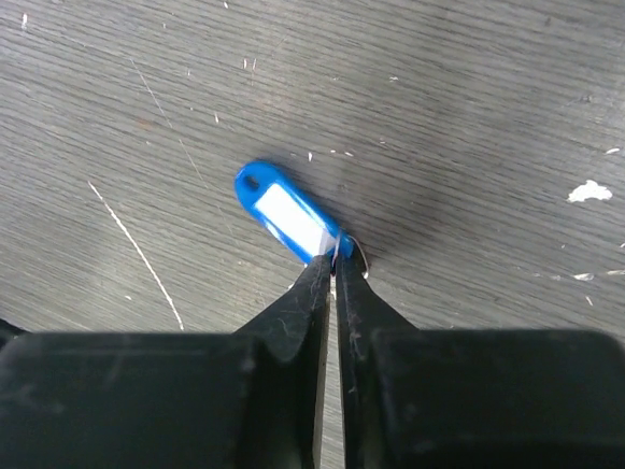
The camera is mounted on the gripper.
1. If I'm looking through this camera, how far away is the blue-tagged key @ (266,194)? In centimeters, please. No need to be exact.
Around 15 centimeters.
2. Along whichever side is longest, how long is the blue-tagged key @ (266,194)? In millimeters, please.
It's 43 millimeters long.
